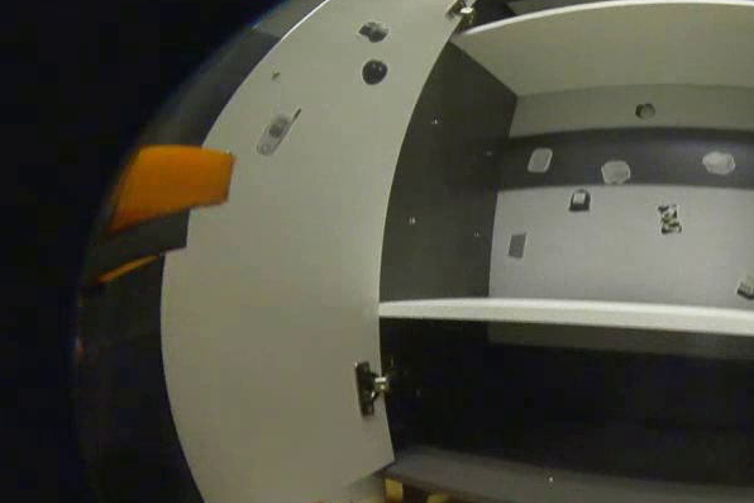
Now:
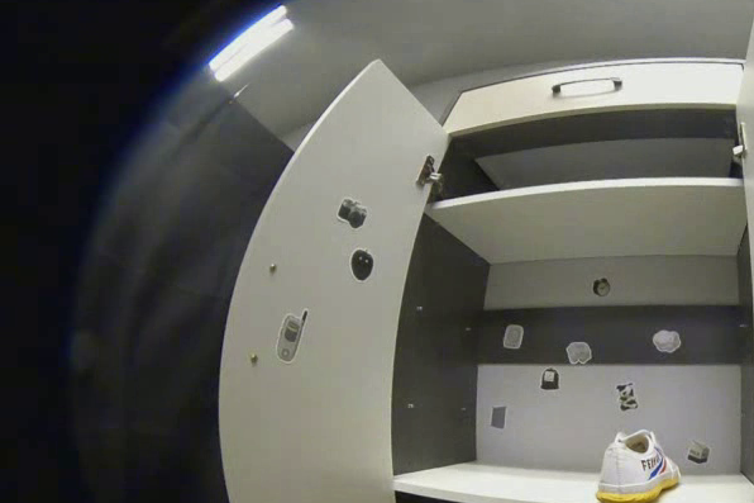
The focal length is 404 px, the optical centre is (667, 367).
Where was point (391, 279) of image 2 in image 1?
[405, 89]
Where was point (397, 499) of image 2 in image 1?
[382, 330]
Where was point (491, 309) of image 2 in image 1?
[517, 136]
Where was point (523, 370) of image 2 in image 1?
[549, 193]
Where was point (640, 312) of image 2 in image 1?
[689, 135]
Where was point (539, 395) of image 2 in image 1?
[566, 219]
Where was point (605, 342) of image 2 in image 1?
[646, 163]
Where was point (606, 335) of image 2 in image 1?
[648, 155]
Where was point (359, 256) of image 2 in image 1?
[373, 65]
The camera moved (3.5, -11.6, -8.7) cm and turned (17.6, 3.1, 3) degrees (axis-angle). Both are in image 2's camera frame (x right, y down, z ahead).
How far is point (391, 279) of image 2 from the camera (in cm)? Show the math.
In image 1: (405, 89)
Lens distortion: too large to triangulate
Estimated depth ≈ 43.6 cm
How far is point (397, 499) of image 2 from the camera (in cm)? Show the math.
In image 1: (382, 330)
Lens distortion: too large to triangulate
Estimated depth ≈ 42.6 cm
